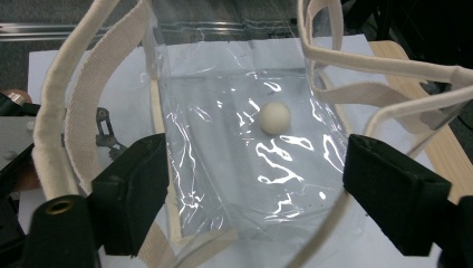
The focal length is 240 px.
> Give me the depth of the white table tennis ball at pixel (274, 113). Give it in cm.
Roughly 32.1cm
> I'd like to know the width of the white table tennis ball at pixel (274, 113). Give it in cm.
Roughly 4.2cm
